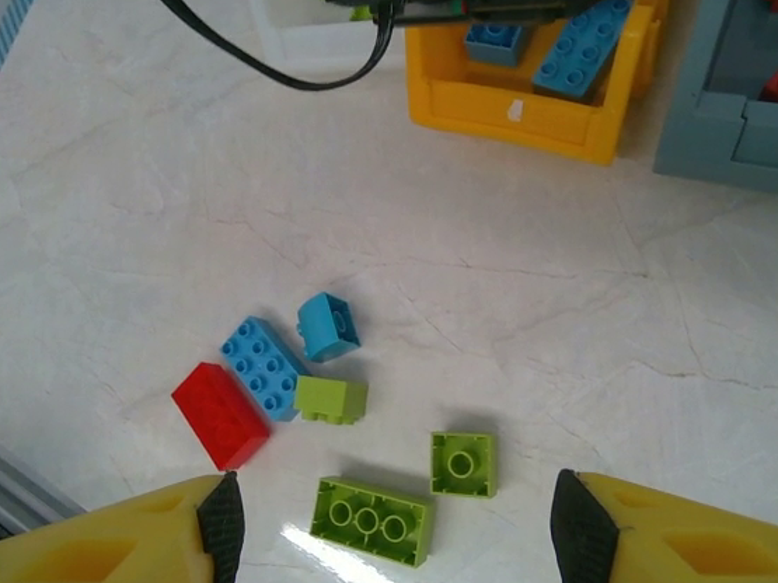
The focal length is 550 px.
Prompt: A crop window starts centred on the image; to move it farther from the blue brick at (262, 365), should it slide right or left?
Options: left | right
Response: right

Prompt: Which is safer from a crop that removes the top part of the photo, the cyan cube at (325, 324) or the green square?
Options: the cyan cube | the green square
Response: the green square

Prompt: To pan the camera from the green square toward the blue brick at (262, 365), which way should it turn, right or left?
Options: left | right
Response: left

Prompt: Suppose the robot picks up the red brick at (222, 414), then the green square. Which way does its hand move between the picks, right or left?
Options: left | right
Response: right

